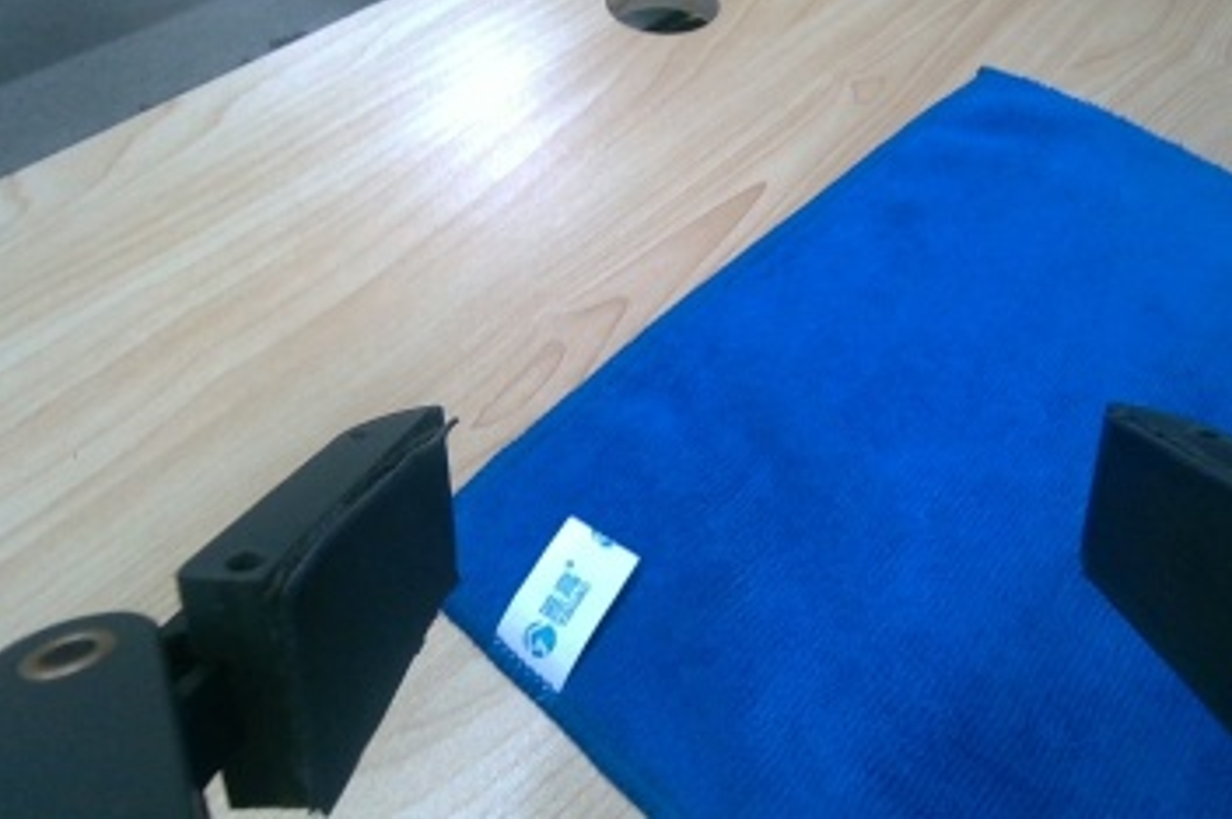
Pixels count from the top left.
Seen from the wrist camera, is moving the small white care label toward the blue cloth @ [862, 656] a move to the right or to the left?
right

If the gripper fingers can only open to 40 millimeters, is the small white care label narrow enough to fit between them?
yes

